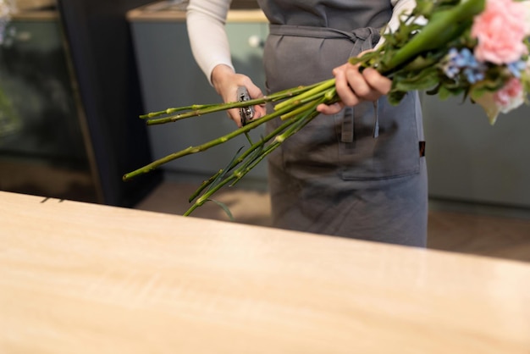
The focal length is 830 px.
Question: To pick up the blue flower at 464,65, how wide is it across? Round it.
Answer: 7 cm.

Question: Tell me how long the pink carnation at 510,96 is, end to end. Round it.
Answer: 7 cm.

Question: Need the closer of the green flower stem at 206,145 and the blue flower at 464,65 to the camera.
Answer: The blue flower.

Question: What's the distance from my viewpoint to the pink carnation at 510,96? Round it.
Answer: 151 cm.

